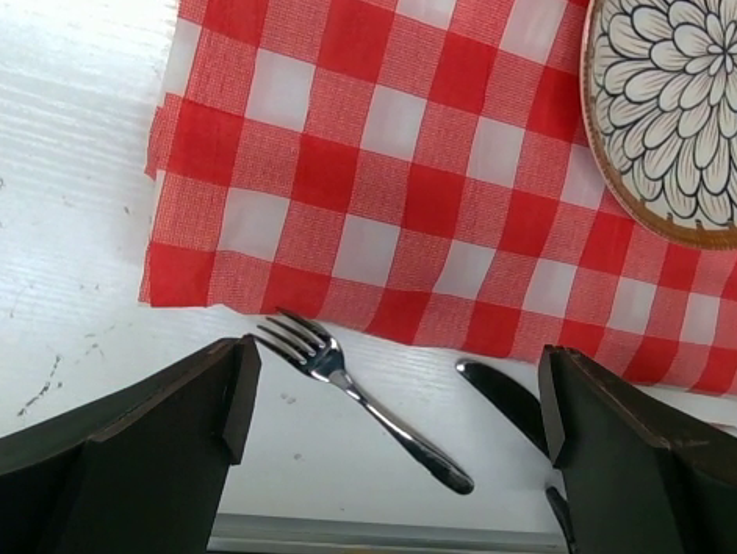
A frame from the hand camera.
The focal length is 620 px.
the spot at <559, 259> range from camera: 338 mm.
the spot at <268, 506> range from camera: 376 mm.
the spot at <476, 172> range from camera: 314 mm.
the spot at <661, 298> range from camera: 358 mm.
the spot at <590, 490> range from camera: 109 mm.
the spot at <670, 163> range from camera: 329 mm.
